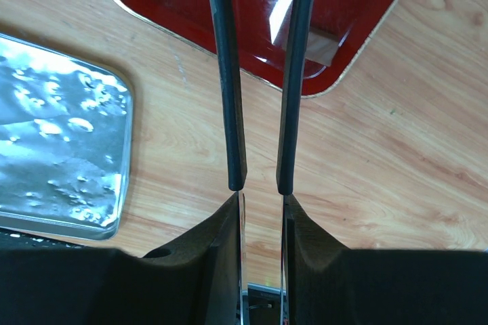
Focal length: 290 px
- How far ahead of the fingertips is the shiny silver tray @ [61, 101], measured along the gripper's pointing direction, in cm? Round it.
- 10 cm
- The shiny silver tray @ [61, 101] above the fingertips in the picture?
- yes
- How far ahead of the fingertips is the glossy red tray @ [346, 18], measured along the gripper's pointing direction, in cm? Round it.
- 13 cm
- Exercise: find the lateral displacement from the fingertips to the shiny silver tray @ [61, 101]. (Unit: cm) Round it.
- 16 cm to the left
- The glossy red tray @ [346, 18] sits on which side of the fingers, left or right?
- right
